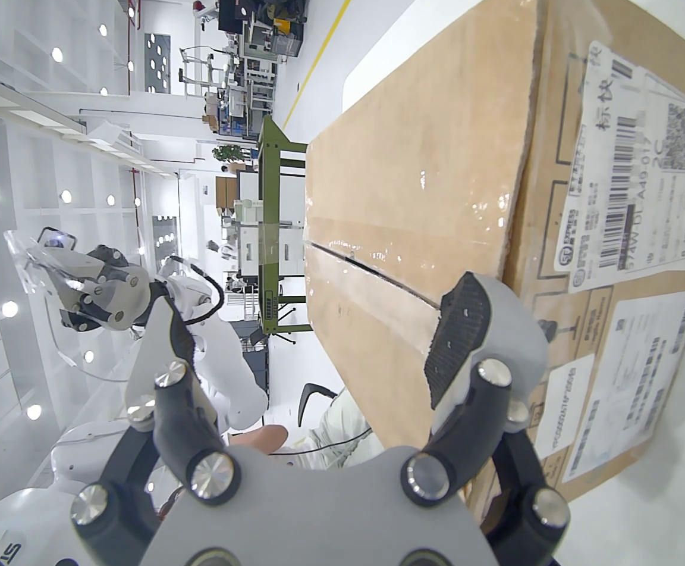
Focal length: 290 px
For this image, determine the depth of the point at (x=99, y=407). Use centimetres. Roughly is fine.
It's 493 centimetres away.
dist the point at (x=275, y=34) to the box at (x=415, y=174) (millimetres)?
approx 4426 millimetres
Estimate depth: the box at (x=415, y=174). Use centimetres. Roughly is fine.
Approximately 14 centimetres.
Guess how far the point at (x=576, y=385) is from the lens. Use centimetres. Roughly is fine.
Roughly 12 centimetres.
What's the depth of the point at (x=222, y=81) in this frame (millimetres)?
The point at (x=222, y=81) sits about 4825 millimetres away.
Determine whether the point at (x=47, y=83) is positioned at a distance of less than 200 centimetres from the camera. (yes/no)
no
